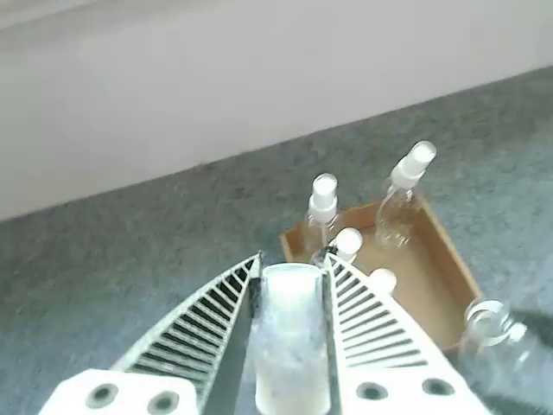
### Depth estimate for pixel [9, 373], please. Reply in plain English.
About 40.8 cm.

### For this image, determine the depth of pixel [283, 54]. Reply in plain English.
Approximately 43.6 cm.

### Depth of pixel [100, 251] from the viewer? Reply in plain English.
It's about 47.9 cm away.

